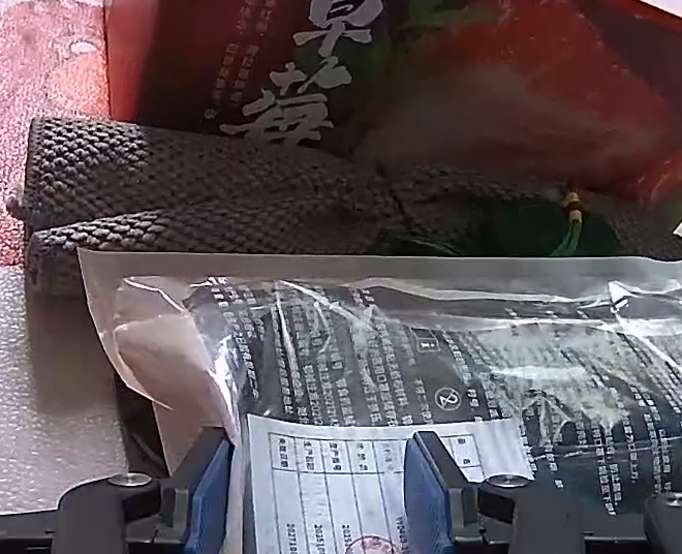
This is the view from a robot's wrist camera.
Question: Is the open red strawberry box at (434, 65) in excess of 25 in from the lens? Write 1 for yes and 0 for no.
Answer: 0

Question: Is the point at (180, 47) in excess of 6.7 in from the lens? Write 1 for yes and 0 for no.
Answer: 1

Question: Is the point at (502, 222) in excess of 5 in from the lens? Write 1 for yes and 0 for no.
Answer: 1

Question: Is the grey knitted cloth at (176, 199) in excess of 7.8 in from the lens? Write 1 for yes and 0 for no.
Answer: 1

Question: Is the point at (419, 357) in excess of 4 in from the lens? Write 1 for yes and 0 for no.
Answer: 1

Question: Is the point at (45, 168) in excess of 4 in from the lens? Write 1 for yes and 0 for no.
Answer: 1

